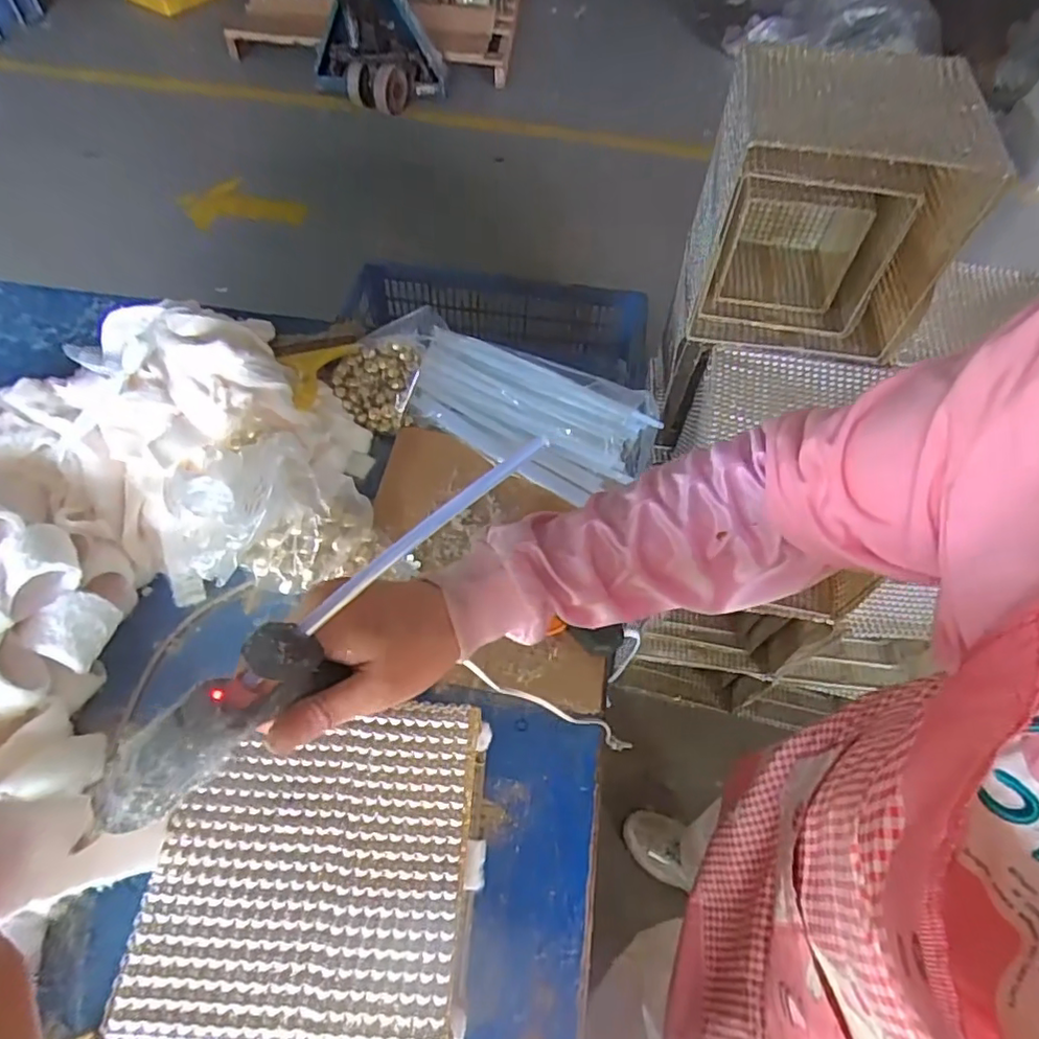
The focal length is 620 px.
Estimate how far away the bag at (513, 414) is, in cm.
83.8
